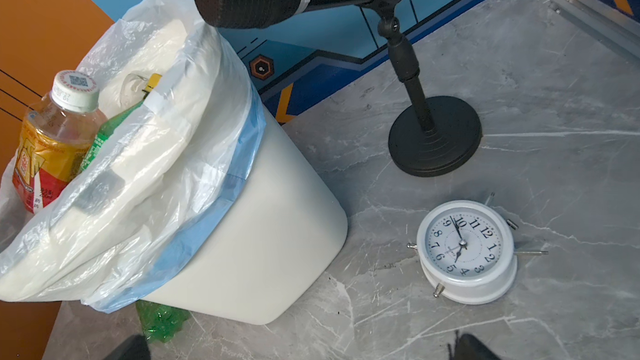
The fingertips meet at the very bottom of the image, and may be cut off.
My fingers vs the white alarm clock: how far apart, left to right?
=> Approximately 6 in right.
how far away is the white alarm clock from the camera in this shot
=> The camera is 12 in from the white alarm clock.
